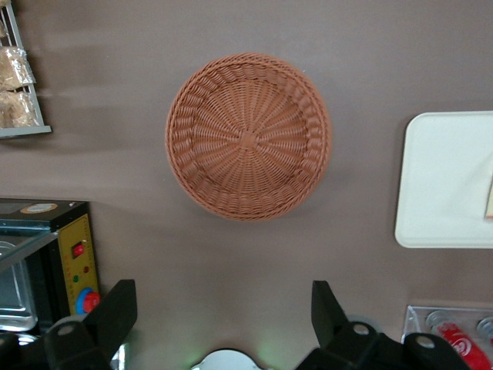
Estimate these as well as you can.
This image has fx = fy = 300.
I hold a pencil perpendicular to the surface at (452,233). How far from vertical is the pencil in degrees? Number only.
0
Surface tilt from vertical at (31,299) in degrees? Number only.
73
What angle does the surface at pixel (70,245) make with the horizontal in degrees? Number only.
88
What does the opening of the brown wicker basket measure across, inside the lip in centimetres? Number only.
27
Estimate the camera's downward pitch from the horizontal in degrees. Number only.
75
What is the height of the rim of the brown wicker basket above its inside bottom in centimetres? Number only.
5
